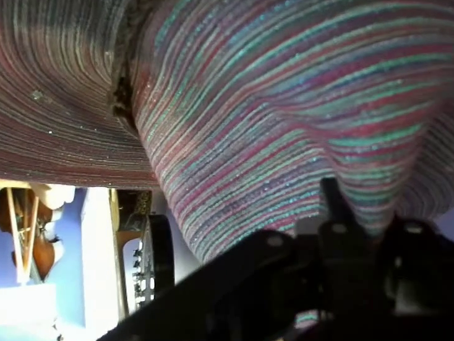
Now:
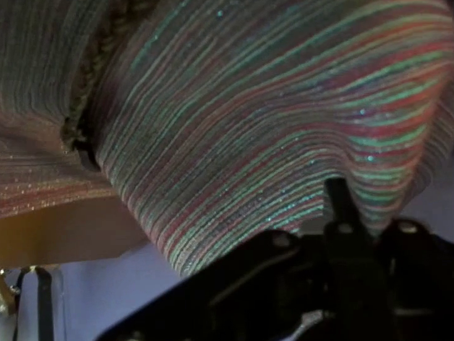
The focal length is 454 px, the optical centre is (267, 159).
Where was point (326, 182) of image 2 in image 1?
moved
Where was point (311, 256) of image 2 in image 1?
on the gripper
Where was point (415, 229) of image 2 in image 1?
on the gripper
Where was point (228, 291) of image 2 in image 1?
on the gripper
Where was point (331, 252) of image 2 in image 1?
on the gripper
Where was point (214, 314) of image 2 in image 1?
on the gripper
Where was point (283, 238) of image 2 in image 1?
on the gripper
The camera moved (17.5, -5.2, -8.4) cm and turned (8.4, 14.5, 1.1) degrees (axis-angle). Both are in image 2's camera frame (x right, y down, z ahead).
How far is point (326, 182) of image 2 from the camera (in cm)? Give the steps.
Same point in image 1: it moved, so can't triangulate
Depth by eye ≈ 16.2 cm
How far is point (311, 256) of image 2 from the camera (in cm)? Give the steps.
Same point in image 1: it moves with the camera, so can't triangulate
Depth by eye ≈ 12.3 cm
